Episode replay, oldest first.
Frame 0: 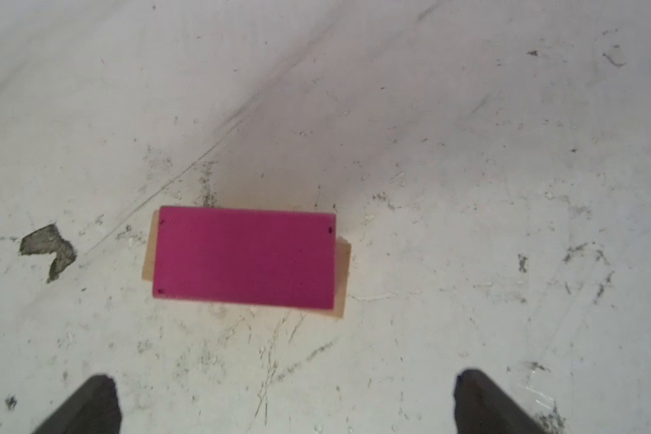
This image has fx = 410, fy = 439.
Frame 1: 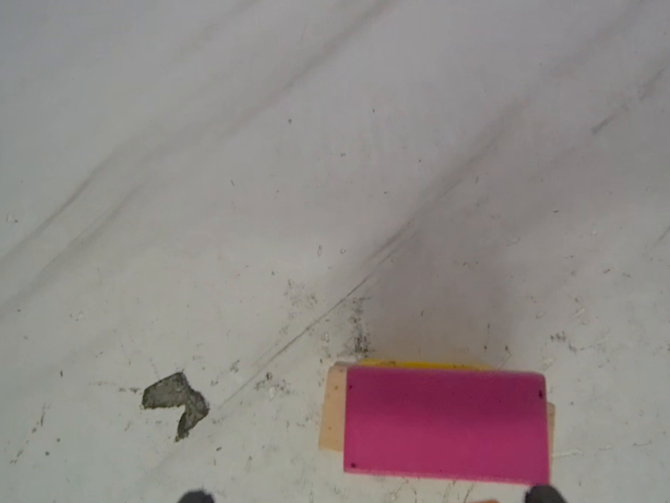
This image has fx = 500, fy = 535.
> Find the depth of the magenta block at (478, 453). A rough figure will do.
0.15 m
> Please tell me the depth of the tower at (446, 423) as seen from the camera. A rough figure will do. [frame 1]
0.15 m
